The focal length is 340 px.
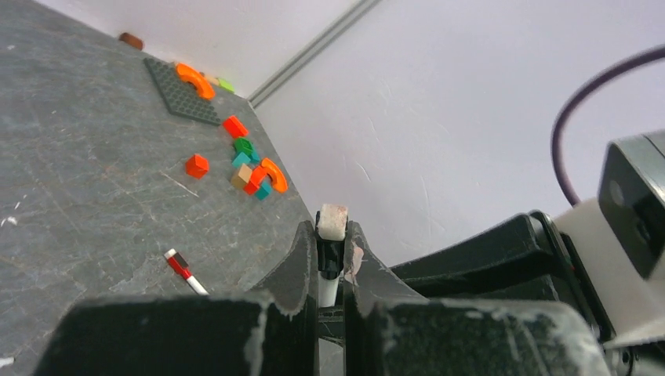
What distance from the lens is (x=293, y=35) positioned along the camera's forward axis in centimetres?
84.6

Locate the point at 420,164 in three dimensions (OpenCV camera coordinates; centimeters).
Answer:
(18.9, -5.6, 77.5)

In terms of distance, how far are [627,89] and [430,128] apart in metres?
0.36

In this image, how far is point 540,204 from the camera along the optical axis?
2.206 ft

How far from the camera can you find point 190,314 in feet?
0.11

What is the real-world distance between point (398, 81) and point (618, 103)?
0.43 m

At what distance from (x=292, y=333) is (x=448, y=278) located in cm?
12.9

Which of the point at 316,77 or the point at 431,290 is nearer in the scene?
the point at 431,290

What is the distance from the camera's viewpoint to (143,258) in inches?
15.44

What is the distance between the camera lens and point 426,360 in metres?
0.03

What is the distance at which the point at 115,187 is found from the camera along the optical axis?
41.5 cm

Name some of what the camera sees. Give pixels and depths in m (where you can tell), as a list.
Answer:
- red-ended pen (185, 271): 0.420 m
- white barrel (329, 291)
- black pen cap (330, 258): 0.103 m

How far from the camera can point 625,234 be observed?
13.0cm

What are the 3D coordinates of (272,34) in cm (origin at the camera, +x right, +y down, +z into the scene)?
(-15.6, -37.1, 80.7)

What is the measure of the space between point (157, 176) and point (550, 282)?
495 mm

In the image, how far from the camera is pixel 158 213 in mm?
449

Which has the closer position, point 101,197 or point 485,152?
point 101,197

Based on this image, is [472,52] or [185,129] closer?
[185,129]
